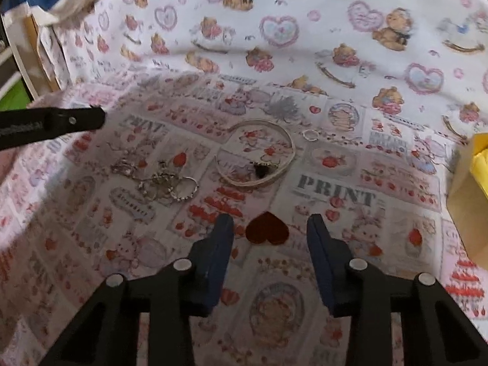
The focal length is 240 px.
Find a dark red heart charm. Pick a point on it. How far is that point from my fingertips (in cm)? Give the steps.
Where the fingertips would meet: at (272, 224), depth ≈ 12.9 cm
Dark red heart charm: at (266, 228), depth ≈ 13.8 cm
Ahead = object depth − fingertip depth = 13.8 − 12.9 = 0.9 cm
Right of the fingertips ≈ -0.3 cm
Down from the fingertips ≈ 0.5 cm
Total distance = √(ahead² + right² + down²) = √(0.9² + (-0.3)² + 0.5²) = 1.1 cm
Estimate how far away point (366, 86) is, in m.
0.20
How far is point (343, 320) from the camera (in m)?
0.10
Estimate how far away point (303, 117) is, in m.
0.20
